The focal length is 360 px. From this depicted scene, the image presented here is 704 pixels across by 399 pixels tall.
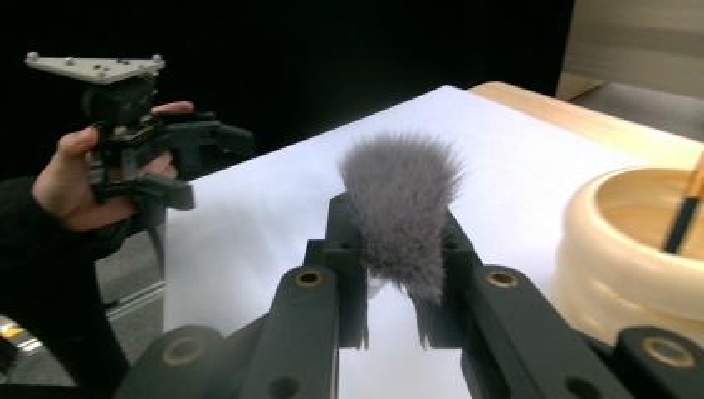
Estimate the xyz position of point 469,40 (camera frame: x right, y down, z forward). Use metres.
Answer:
(0.338, -0.453, 1.023)

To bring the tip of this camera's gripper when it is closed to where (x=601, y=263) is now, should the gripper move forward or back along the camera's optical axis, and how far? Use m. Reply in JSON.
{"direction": "forward", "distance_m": 0.075}

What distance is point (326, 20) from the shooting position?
86.2 cm

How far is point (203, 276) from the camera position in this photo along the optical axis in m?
0.37

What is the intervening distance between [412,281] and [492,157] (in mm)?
393

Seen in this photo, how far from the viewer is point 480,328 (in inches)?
2.73

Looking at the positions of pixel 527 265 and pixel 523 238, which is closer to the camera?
pixel 527 265

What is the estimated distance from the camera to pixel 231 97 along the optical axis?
34.99 inches

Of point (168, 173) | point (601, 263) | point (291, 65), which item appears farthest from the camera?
point (291, 65)

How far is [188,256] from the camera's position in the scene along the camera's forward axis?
0.40 metres

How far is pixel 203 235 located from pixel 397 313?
0.26m

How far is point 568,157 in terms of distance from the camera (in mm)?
401

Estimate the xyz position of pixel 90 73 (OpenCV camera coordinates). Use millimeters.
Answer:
(-202, -97, 277)

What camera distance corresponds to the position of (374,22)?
2.945ft

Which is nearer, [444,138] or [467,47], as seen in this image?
[444,138]

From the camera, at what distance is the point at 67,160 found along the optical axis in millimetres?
292

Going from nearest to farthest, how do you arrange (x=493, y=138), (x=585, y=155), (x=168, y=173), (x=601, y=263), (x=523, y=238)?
(x=601, y=263)
(x=523, y=238)
(x=168, y=173)
(x=585, y=155)
(x=493, y=138)

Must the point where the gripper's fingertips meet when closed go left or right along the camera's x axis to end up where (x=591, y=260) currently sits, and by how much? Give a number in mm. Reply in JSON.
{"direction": "right", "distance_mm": 121}

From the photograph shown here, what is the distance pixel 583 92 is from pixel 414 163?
2171 mm

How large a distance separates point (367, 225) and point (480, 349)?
0.03 metres

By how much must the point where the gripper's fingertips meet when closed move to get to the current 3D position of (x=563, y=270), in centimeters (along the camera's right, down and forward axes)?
(12.5, 3.6, 11.3)

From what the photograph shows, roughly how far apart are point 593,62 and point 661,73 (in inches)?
9.62

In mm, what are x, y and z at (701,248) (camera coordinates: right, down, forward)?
(221, 31, 225)

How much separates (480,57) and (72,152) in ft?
3.50

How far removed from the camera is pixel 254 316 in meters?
0.31

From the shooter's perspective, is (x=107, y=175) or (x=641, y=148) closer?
(x=107, y=175)

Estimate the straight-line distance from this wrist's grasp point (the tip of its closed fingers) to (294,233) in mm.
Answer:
292
